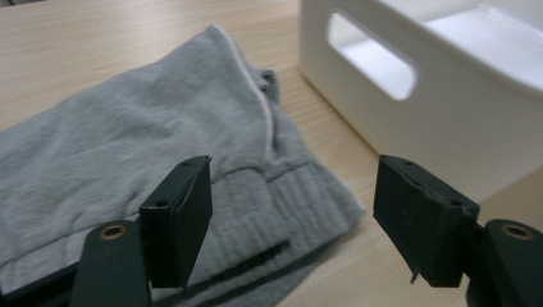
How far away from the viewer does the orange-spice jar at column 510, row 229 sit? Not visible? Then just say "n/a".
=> n/a
How far away does the surface at column 514, row 271 sit from the point where this was shot?
=> Around 5.0 cm.
Locate the folded grey garment and estimate the distance from the camera (centimeters). Not visible? Then just say "n/a".
=> column 147, row 134, 18.5 cm
